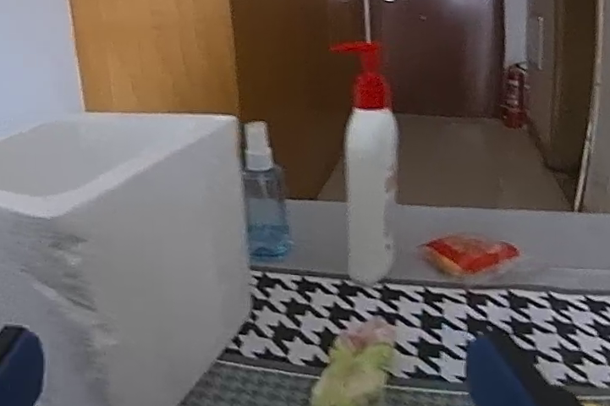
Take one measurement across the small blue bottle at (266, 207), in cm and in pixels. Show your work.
True size ≈ 13.1 cm
Edge pixels: (257, 122), (272, 259)
Size in pixels = sqrt((272 - 257)^2 + (259 - 122)^2) = 138 px
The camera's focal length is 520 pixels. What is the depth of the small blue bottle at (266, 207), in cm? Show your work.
Depth = focal length * true size / size in pixels = 520 * 13.1 / 138 = 49.4 cm
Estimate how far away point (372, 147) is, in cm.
39.4
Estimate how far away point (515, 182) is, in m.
2.469
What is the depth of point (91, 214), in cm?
23.0
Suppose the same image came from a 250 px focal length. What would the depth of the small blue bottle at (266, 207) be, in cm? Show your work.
Depth = focal length * true size / size in pixels = 250 * 13.1 / 138 = 23.7 cm
